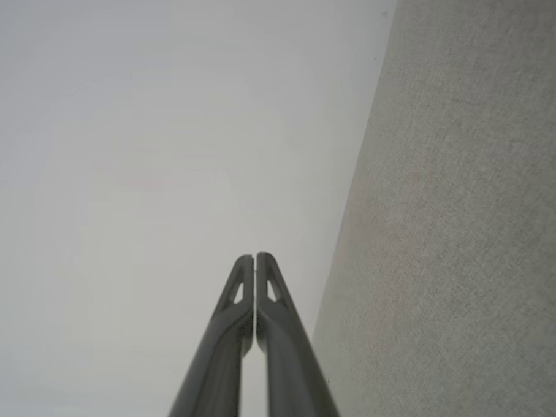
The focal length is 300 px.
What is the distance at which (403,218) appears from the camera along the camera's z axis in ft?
0.908

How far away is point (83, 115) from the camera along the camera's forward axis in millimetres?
469

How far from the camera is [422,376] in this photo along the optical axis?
23.5 cm

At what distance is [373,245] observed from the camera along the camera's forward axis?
331 mm

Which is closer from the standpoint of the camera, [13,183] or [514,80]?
[514,80]

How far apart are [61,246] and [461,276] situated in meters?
0.645

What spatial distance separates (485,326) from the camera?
0.595ft

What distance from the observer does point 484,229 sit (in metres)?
0.186

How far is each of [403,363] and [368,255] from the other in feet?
0.369

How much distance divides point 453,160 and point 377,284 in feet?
0.482

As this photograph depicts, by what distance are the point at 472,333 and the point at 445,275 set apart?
3.9cm

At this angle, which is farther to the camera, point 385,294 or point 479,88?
point 385,294

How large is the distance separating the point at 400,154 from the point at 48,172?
551 mm

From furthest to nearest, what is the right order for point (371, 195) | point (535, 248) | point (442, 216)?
point (371, 195)
point (442, 216)
point (535, 248)

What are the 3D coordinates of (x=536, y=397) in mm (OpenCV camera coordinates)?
(124, 90, 150)

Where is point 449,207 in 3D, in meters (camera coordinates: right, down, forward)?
(0.116, -0.001, 0.216)

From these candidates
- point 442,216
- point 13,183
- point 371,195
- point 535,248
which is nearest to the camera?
point 535,248

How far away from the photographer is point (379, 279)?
0.312 metres

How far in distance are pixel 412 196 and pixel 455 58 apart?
10.5cm

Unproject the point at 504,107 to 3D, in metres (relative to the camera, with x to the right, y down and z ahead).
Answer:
(0.126, -0.057, 0.178)

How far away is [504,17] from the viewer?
0.593 ft

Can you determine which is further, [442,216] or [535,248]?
[442,216]

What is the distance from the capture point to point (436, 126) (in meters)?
0.239
